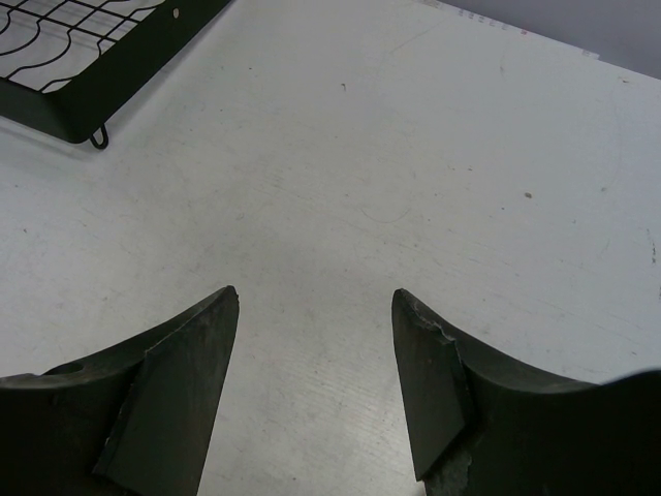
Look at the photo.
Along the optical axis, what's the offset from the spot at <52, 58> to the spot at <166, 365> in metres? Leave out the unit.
-0.300

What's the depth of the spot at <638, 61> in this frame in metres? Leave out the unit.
0.461

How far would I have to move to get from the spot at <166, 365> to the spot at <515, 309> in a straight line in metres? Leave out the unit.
0.287

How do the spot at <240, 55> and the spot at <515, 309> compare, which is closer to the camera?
spot at <515, 309>

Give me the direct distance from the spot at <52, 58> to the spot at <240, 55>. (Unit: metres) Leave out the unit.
0.179

